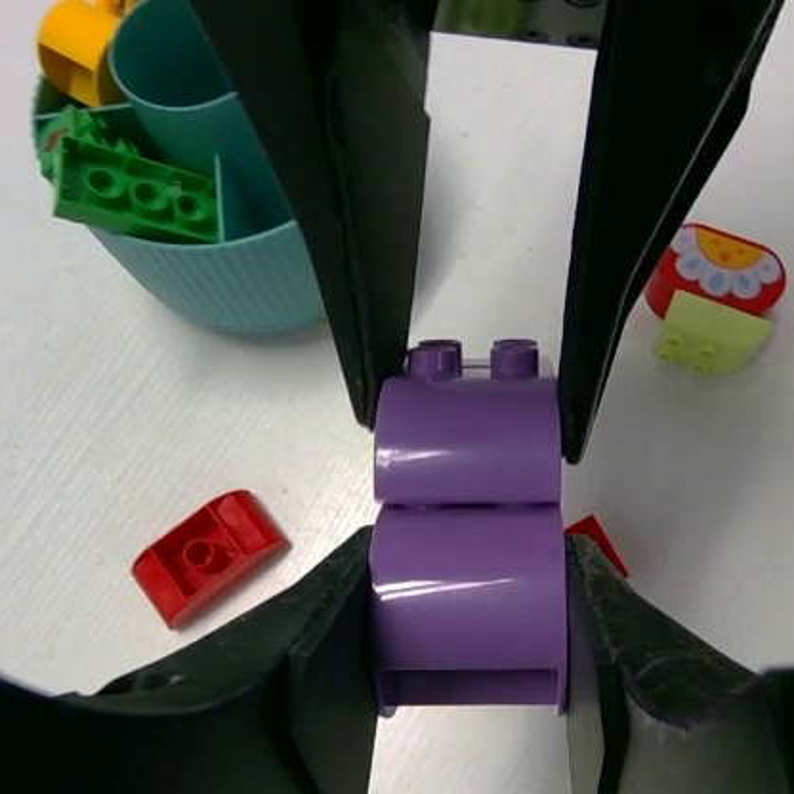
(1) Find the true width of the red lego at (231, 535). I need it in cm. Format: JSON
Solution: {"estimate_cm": 3.5}
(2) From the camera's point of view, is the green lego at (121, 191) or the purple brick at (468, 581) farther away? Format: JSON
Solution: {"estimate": "green lego"}
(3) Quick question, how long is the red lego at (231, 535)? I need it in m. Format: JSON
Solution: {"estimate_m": 0.060}
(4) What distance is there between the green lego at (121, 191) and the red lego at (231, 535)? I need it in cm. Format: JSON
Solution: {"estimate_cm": 14.5}
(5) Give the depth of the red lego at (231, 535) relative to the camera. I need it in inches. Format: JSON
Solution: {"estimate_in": 12.9}
